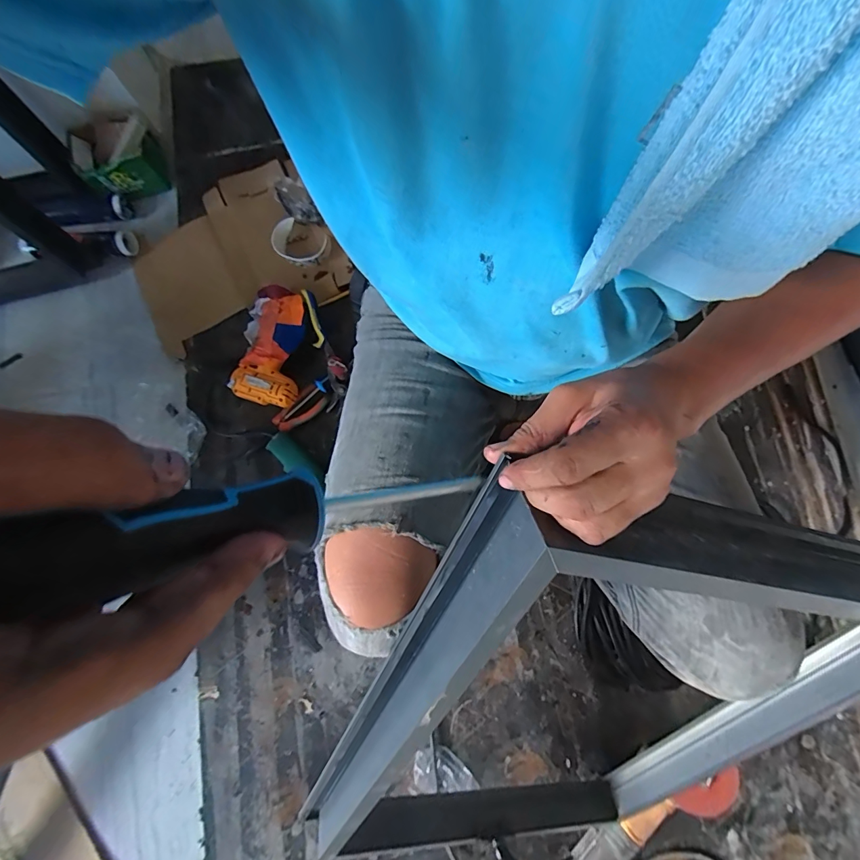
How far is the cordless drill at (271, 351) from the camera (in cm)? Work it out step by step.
Endpoints: (276, 295), (264, 406)
Physical size ≈ 21.3 cm
Apparent size = √((276 − 264)² + (406 − 295)²) = 112 px
Focal length ≈ 410 px
Distance = focal length × physical size / apparent size = 410 × 21.3 / 112 = 78.0 cm
